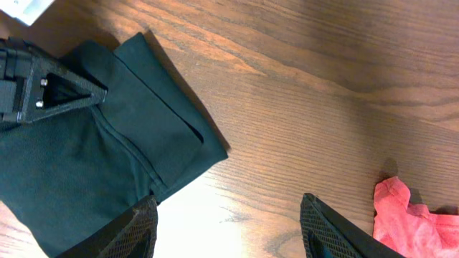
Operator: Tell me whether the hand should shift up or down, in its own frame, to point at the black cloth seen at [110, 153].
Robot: down
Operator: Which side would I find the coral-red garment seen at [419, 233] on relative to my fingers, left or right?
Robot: right
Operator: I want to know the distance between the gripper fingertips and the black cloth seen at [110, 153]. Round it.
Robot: 9 inches
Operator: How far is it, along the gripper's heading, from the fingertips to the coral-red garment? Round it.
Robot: 5 inches
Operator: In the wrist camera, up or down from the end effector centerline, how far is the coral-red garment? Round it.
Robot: down 6 inches
